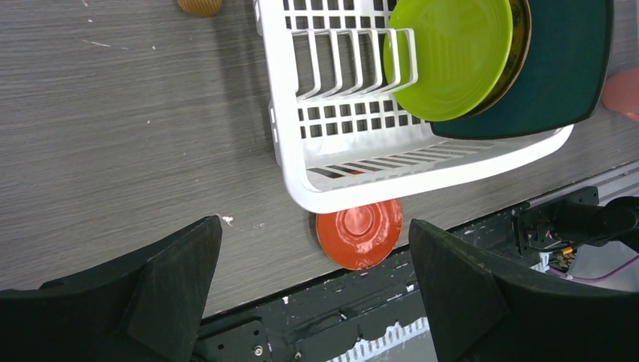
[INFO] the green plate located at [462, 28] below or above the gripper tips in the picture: Above.
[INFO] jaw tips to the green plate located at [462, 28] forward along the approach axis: 0.232 metres.
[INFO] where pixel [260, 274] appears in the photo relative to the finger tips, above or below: Below.
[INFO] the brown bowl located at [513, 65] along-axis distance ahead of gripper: 0.193 metres.
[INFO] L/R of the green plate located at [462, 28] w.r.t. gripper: Right.
